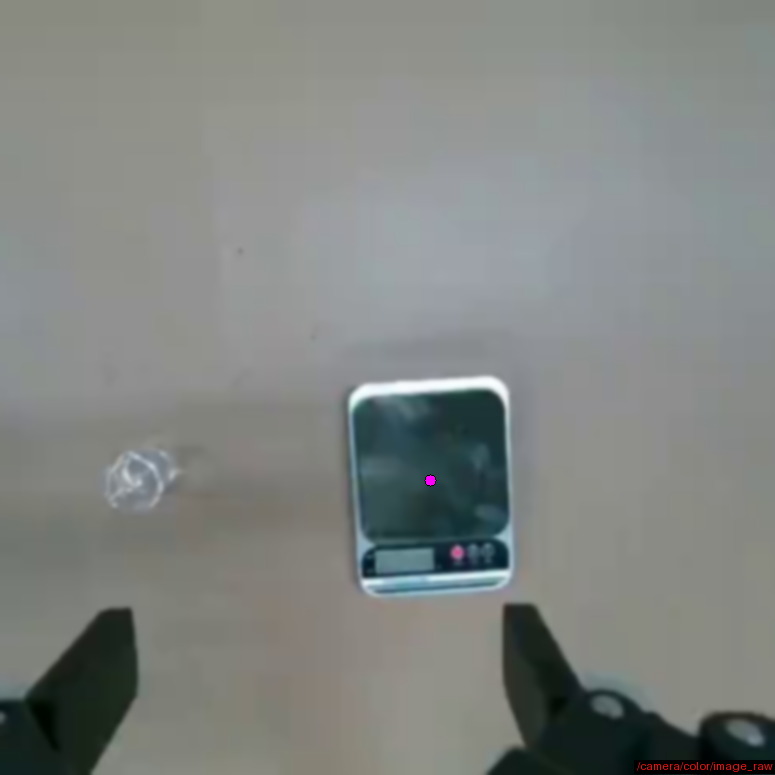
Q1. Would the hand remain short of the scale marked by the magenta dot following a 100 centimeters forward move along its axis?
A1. Nope.

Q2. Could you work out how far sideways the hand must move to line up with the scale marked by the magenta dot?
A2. From here, 7.3 centimeters right.

